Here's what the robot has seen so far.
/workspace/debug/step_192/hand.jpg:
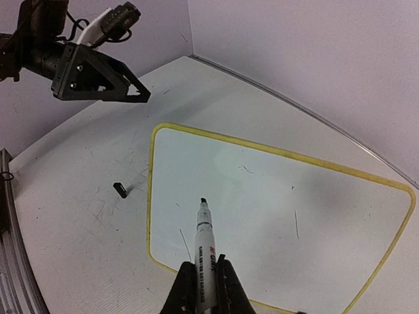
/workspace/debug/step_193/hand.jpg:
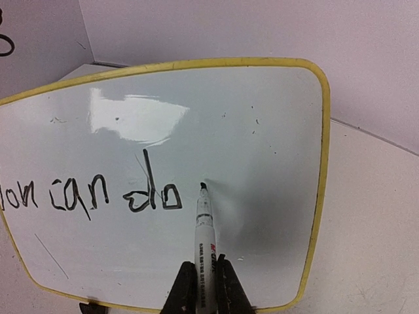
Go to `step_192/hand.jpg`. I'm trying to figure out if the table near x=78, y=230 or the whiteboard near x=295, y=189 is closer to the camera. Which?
It's the whiteboard.
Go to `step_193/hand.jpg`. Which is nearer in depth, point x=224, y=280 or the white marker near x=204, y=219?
point x=224, y=280
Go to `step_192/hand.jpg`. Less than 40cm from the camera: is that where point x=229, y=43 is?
no
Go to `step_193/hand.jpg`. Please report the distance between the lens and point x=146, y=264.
It's about 15.8cm away.
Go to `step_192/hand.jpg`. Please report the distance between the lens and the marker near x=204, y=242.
About 10.1cm.
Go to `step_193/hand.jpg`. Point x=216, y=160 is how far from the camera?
The camera is 13.4cm from point x=216, y=160.
